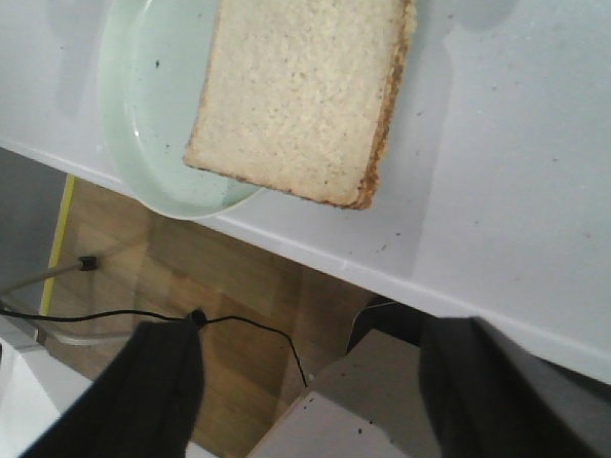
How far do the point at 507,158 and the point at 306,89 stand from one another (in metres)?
0.089

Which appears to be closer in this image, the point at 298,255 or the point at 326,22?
the point at 326,22

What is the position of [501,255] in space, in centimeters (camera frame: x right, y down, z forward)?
(7.8, 1.0, 20.4)

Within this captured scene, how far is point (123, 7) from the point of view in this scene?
1.056ft

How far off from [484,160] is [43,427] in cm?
41.8

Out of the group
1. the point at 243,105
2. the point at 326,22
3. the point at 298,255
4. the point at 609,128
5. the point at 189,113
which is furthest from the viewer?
the point at 189,113

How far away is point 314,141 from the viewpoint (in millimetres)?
216

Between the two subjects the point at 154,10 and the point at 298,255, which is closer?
the point at 298,255

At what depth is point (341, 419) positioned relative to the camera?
2.130ft

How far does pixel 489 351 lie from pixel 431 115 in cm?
14.8

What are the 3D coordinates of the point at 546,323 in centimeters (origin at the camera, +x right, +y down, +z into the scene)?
(9.1, 3.6, 19.4)

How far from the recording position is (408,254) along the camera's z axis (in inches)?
8.91

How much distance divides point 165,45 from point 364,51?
16.6 centimetres

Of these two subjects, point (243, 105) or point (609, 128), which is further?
point (243, 105)

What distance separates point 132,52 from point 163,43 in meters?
0.026

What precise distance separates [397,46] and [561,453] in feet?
0.539

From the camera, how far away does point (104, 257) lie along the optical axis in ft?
5.604

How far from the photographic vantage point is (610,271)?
0.183 m

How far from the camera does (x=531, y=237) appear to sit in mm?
198

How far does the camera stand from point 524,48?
0.670ft

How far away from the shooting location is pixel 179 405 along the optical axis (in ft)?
0.313

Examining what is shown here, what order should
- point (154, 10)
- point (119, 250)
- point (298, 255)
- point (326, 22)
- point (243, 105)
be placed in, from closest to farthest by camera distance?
1. point (326, 22)
2. point (243, 105)
3. point (298, 255)
4. point (154, 10)
5. point (119, 250)

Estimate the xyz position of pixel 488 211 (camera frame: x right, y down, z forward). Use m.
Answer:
(0.074, -0.007, 0.208)
